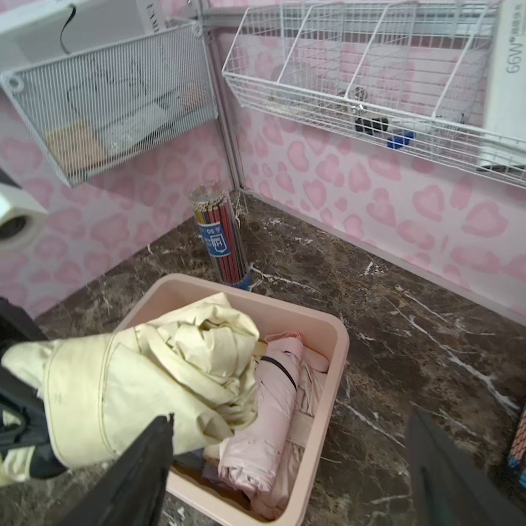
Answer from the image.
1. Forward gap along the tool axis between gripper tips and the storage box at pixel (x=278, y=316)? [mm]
Approximately 266 mm.
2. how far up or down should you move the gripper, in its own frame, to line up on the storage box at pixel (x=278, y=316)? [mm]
150 mm down.
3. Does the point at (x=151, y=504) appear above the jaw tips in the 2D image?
No.
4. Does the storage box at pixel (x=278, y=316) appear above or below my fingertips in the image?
Above.
